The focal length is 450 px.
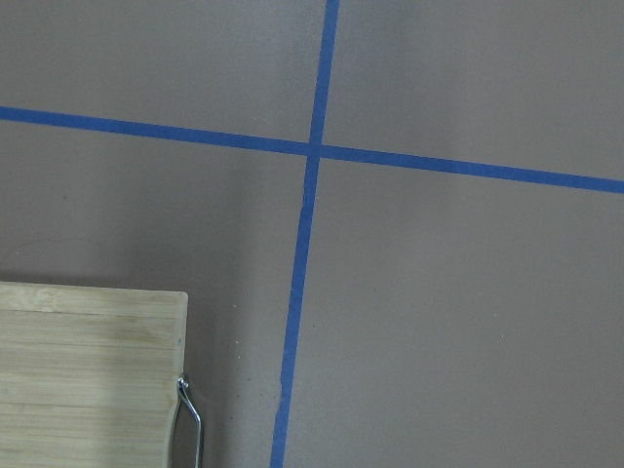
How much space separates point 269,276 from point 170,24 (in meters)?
0.214

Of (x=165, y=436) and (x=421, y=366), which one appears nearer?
(x=165, y=436)

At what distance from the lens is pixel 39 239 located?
348mm

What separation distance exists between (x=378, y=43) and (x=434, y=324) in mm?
231

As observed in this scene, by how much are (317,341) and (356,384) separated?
0.046 metres

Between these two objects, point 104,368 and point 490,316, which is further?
point 490,316

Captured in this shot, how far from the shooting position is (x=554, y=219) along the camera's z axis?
0.367 meters

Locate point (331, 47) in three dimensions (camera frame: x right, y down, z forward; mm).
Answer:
(16, -149, 361)

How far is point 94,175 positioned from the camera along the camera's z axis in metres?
0.351

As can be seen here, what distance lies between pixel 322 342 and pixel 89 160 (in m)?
0.232

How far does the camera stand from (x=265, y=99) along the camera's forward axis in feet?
1.174

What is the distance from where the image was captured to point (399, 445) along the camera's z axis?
0.359 m

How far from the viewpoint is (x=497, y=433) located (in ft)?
1.189

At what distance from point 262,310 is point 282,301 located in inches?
0.66

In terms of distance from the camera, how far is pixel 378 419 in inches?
14.11

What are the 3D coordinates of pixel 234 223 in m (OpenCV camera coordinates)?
(-0.061, -0.007, 0.356)

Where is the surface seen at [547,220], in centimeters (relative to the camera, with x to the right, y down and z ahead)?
(19.2, -0.9, 36.7)

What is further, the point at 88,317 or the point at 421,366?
the point at 421,366

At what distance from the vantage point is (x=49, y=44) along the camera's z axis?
35.1 cm

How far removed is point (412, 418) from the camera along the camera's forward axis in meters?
0.360

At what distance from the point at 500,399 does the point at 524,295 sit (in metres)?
0.086
